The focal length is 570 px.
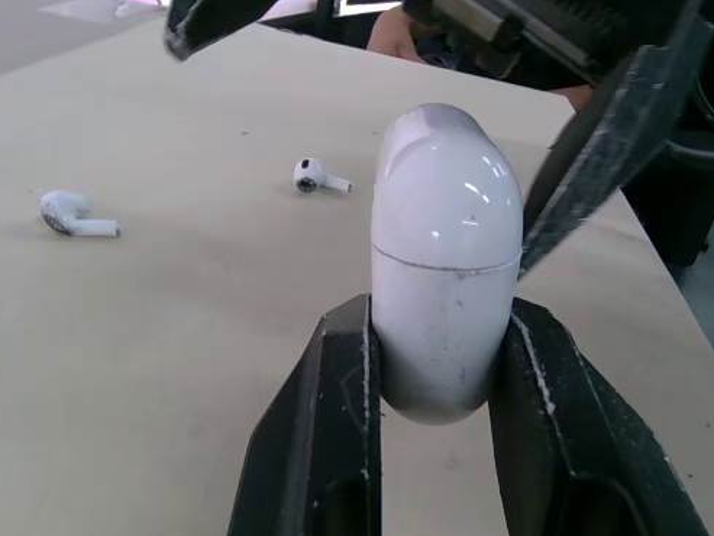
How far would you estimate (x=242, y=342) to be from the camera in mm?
183

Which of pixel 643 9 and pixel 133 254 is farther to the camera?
pixel 133 254

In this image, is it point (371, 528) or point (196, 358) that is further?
point (196, 358)

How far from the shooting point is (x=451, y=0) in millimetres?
132

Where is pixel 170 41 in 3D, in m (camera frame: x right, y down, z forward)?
(-0.034, -0.042, 0.106)

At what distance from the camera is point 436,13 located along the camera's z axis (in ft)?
0.446

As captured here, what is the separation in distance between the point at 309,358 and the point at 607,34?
10.1 cm

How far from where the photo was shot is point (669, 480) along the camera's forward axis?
5.9 cm

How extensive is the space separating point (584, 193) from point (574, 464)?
5.2 cm

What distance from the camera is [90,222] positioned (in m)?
0.221

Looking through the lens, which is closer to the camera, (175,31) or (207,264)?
(175,31)

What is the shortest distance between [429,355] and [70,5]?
560mm

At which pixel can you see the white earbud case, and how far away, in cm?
(445,255), 7.2 cm

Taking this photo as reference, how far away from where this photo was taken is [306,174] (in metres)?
0.279

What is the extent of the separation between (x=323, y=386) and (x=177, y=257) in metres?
0.162

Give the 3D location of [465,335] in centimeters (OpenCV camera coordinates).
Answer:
(1.4, 0.9, 7.5)

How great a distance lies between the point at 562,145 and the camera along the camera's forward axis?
11.0cm

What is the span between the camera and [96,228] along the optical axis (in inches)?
8.65
